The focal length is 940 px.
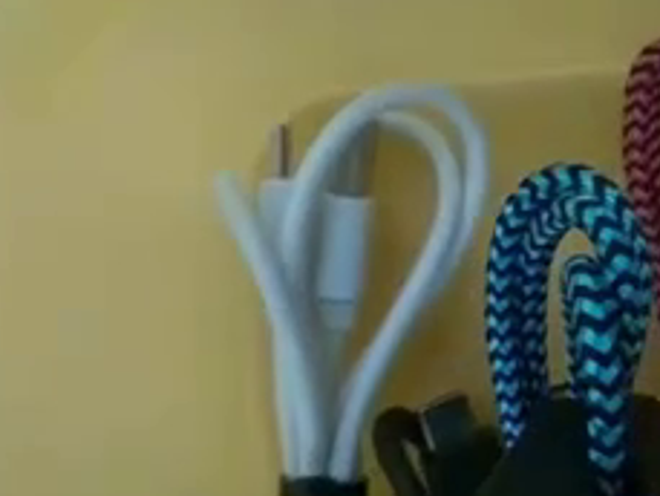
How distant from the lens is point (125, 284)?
161 millimetres

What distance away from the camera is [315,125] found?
151mm

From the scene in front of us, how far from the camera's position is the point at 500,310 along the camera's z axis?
109mm

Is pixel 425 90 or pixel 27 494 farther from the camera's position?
pixel 27 494

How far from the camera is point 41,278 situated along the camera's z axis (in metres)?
0.165

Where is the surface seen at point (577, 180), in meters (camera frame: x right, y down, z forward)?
(0.028, -0.008, 0.101)

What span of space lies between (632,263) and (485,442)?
47 mm

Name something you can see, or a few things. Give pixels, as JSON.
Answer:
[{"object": "black cable", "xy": [425, 457]}, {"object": "teal-blue cable", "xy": [606, 304]}, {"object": "white cable", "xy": [347, 289]}]

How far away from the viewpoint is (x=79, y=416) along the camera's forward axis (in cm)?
16.5

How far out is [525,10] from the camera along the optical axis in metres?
0.143

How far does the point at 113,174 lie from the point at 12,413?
0.046 metres

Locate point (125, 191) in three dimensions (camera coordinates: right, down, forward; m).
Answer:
(-0.033, -0.009, 0.160)

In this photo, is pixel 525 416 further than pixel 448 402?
No

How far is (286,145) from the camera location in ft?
0.499

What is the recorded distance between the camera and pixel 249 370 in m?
0.155

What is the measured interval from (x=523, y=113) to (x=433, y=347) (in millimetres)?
39

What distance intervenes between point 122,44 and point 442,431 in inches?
3.22

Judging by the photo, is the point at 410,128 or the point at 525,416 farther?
the point at 410,128
